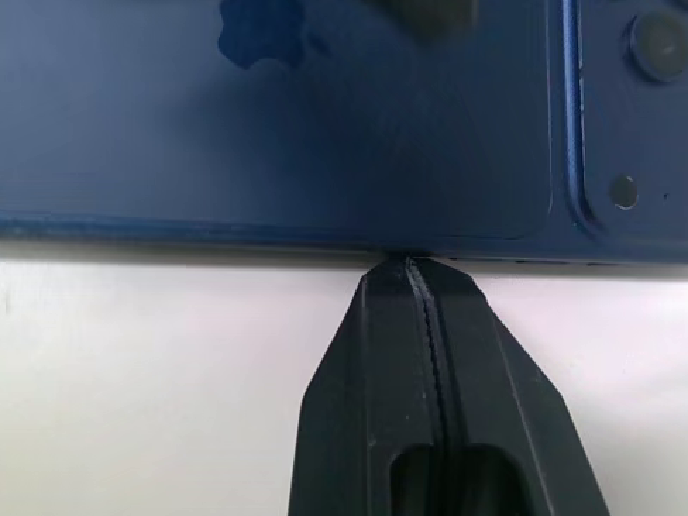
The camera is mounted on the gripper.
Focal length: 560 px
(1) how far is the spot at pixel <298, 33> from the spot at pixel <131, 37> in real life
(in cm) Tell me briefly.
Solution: roughly 2.6 centimeters
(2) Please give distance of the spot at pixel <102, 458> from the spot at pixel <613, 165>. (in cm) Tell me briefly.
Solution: They're about 10.2 centimeters apart.
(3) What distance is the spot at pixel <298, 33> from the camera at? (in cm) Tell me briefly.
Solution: Somewhere near 8.9 centimeters.
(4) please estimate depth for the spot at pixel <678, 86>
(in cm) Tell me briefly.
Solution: Somewhere near 10.9 centimeters.
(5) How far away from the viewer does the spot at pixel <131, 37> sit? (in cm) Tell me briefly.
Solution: About 8.6 centimeters.
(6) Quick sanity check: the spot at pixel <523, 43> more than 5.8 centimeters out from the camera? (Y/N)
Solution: Y
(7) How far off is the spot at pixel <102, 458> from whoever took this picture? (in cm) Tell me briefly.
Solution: I'd estimate 8.7 centimeters.
